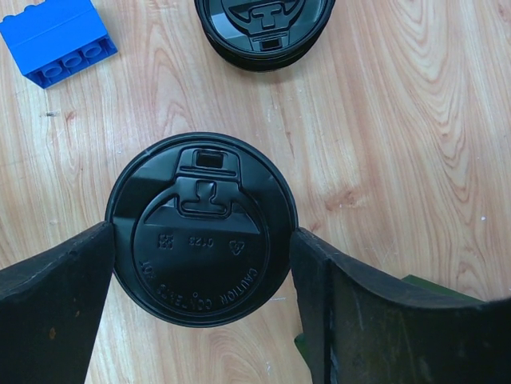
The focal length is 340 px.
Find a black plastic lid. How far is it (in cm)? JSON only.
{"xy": [200, 211], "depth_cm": 13.7}
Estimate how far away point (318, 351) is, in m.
0.10
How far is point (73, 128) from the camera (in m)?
0.26
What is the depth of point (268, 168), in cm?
14.0
